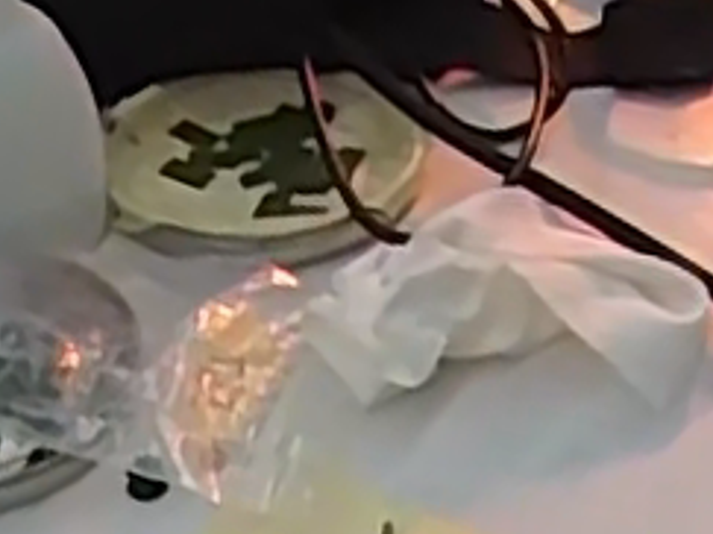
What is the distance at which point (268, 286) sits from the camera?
0.403 m

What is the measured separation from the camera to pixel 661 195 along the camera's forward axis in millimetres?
444

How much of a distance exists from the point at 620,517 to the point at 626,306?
0.175 ft

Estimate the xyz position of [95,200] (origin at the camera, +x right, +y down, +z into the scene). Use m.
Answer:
(-0.062, -0.016, 0.421)

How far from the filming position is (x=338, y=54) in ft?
1.510

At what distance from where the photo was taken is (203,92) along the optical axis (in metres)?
0.473

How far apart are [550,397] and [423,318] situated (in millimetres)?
36

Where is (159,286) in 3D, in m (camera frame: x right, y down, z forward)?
(-0.045, 0.004, 0.410)

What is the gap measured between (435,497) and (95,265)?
0.329 ft

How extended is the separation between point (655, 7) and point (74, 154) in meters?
0.164

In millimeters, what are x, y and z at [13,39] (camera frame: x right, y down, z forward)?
(-76, -50, 396)

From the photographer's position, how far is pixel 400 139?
44.9cm

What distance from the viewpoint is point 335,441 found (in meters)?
0.374

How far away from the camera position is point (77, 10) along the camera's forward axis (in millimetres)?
472

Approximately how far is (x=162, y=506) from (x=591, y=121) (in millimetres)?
179

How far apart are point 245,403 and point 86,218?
0.071 meters

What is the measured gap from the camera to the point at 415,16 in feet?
1.566

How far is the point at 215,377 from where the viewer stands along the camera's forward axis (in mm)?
379
